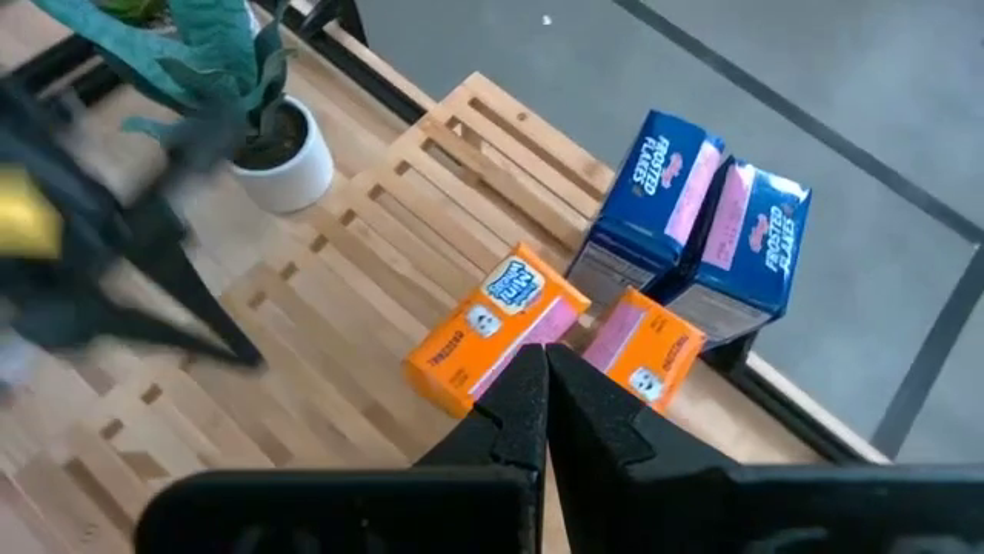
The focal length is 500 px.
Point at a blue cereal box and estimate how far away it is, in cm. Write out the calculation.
Pixel: (729, 297)
Edge pixels: (701, 237), (790, 286)
Size in pixels = √((790 - 701)² + (286 - 237)²) = 102 px
Physical size ≈ 4.2 cm
Distance = focal length · physical size / size in pixels = 500 · 4.2 / 102 = 20.6 cm
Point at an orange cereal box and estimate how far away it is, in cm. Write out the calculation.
Pixel: (520, 310)
Edge pixels: (431, 399), (557, 273)
Size in pixels = √((557 - 431)² + (399 - 273)²) = 178 px
Physical size ≈ 7.2 cm
Distance = focal length · physical size / size in pixels = 500 · 7.2 / 178 = 20.2 cm
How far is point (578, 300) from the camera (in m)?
0.208
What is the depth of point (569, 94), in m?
1.651
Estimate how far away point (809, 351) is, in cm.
140.3
